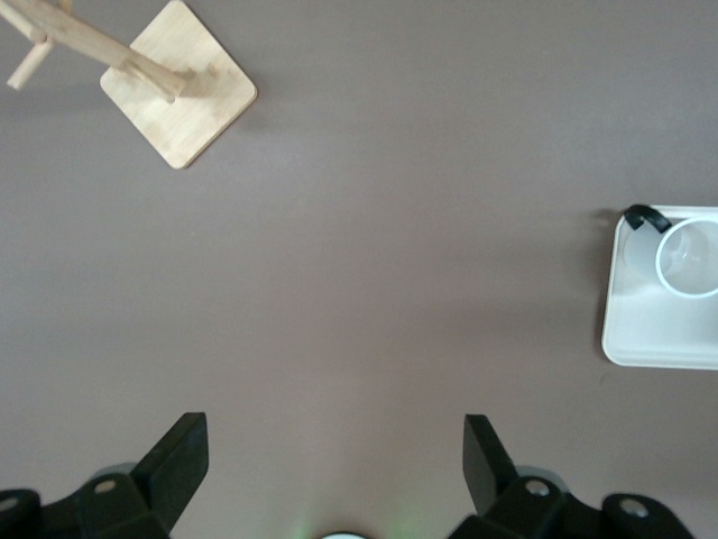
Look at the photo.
Is the gap between the camera and pixel (356, 491) smaller than 300 millimetres? True or false? False.
Guess how far pixel (164, 319) is from the lens. Give it in millimeters. No need to be exact. Don't use digits. Six hundred fifty-six millimetres.
What's the distance between pixel (164, 319) and pixel (85, 99) in millimeters? No need to be exact. Don't use digits. Three hundred thirty-two millimetres.
Kindly provide the distance between pixel (71, 506) and pixel (356, 491). Give it in millimeters. No need to be exact. Don't use digits. Six hundred fifty-one millimetres.
Pixel (292, 491) is how far from the camera in millimeters? No need to be exact. Don't use digits. Six hundred ninety-three millimetres.
Where along the depth axis is pixel (39, 331), counting from the camera in millimeters? No need to be exact. Don't use digits. Six hundred seventy-five millimetres.
Distance from pixel (220, 119) to pixel (292, 491) in millimeters? No need to be exact. Don't use digits. Five hundred seventy-four millimetres.
Quick one: depth of pixel (85, 99) in millimeters? No need to be exact. Don't use digits. Six hundred nine millimetres.
